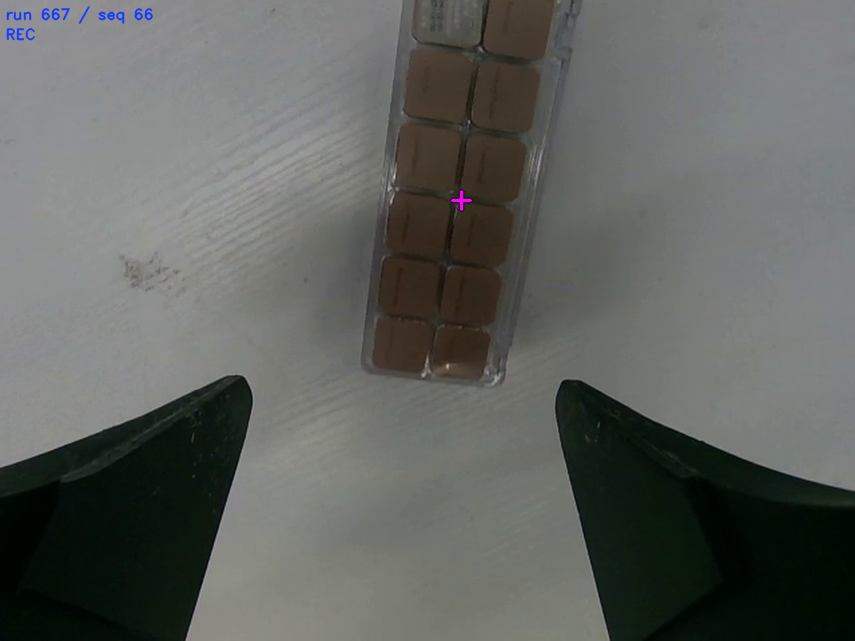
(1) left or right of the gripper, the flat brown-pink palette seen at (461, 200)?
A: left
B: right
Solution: B: right
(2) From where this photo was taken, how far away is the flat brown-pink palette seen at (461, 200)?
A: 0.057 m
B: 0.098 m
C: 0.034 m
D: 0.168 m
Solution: D: 0.168 m
